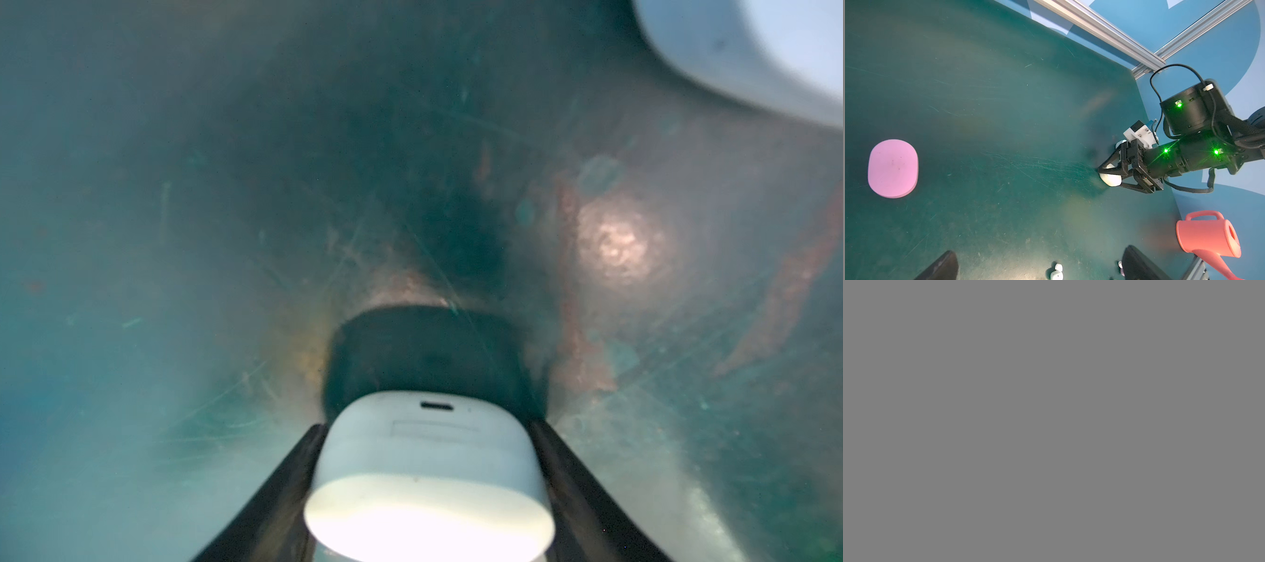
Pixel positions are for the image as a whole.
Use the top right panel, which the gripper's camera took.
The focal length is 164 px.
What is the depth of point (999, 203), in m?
0.249
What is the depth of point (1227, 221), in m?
0.478
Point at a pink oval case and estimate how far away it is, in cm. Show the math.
Location: (892, 168)
Endpoints: (893, 139), (893, 198)
Apparent size = 198 - 139 = 59 px
Actual size ≈ 5.9 cm
Depth = focal length · actual size / apparent size = 164 · 5.9 / 59 = 16.4 cm
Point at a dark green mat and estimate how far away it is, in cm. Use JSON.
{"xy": [984, 102], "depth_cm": 27.6}
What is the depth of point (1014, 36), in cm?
35.4
